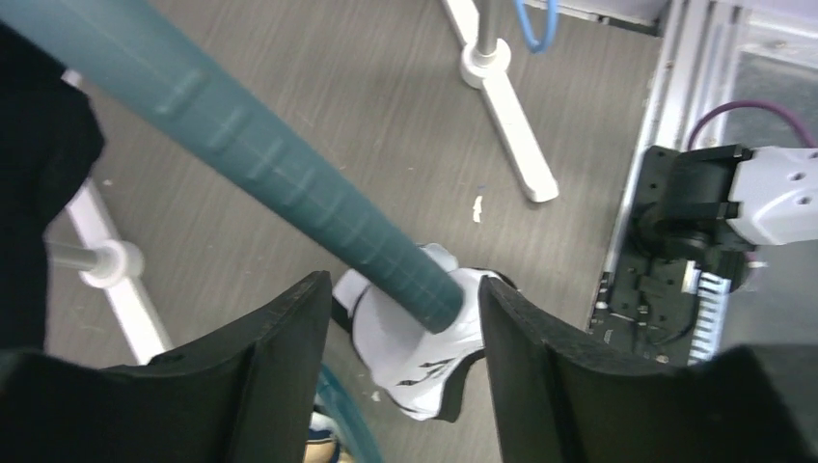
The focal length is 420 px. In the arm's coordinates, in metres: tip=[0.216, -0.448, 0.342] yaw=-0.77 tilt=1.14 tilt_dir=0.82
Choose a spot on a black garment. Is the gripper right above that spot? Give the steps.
Black garment: pixel (52, 140)
Spot straight below the gripper: (422, 327)
Offset right in the picture ≈ -0.213 m
Offset up in the picture ≈ 0.097 m
Picture right, in the arm's axes = (cos(yaw), sin(yaw)) = (cos(-0.77), sin(-0.77)) = (0.718, -0.696)
Picture up, in the arm's axes = (-sin(yaw), cos(yaw)) = (0.696, 0.718)
Move = offset right * picture right + offset up * picture up = -0.213 * (0.718, -0.696) + 0.097 * (0.696, 0.718) = (-0.085, 0.218) m
Target = tip + move = (0.216, -0.448) + (-0.085, 0.218) = (0.131, -0.230) m
Distance to move = sqrt((-0.085)^2 + 0.218^2) = 0.234 m
Lined up (within 0.02 m)? 0.234 >= 0.02, so no
